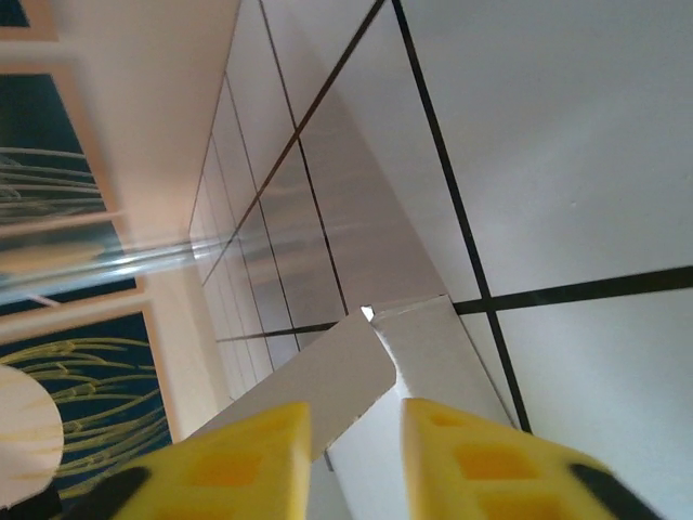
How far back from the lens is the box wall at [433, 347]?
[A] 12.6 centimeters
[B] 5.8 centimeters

[A]

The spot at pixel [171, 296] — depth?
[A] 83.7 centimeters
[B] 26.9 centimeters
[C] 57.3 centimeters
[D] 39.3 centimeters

[A]

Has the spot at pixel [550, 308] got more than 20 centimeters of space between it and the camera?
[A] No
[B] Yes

[A]

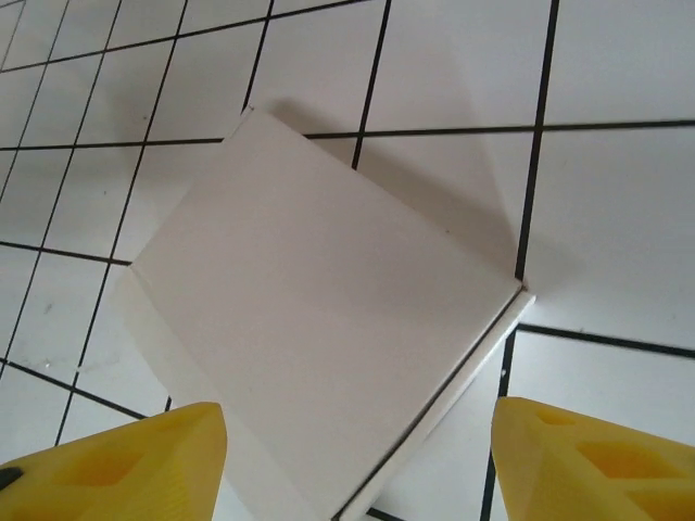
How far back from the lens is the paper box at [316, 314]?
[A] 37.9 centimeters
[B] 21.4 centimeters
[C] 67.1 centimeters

[B]

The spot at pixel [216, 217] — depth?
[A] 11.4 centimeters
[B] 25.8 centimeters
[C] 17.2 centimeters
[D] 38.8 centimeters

[B]

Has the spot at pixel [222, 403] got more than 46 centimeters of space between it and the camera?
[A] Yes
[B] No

[B]

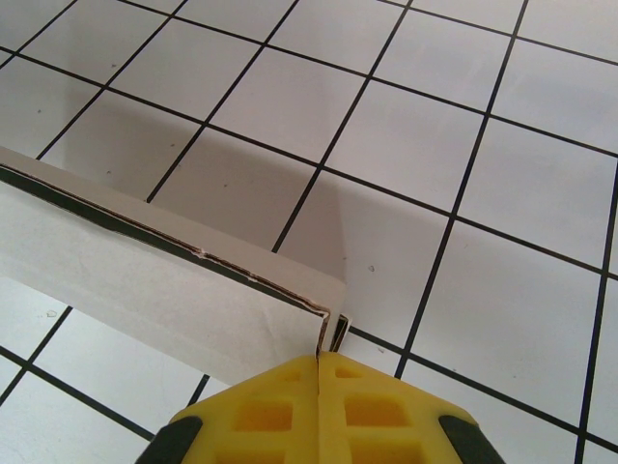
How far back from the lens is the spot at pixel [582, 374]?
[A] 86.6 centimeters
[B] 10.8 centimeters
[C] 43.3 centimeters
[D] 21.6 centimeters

[D]

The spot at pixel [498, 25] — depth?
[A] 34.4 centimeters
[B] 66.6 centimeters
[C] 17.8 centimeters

[A]

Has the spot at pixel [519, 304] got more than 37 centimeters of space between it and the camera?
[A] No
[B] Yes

[A]

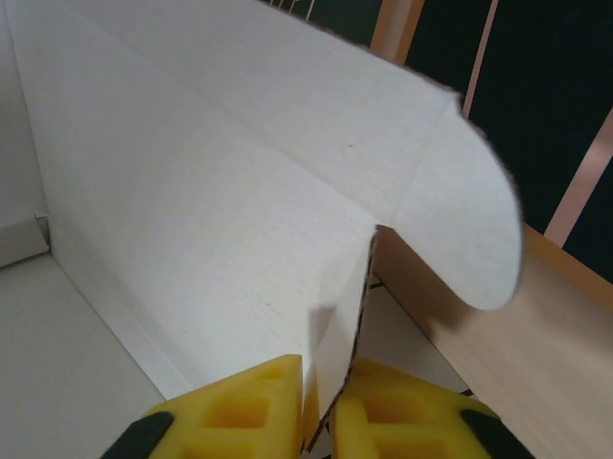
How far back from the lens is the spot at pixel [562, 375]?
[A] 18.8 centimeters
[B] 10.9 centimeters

[A]

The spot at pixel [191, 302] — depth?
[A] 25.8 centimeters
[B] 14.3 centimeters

[B]

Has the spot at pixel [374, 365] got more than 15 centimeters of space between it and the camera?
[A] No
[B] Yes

[A]

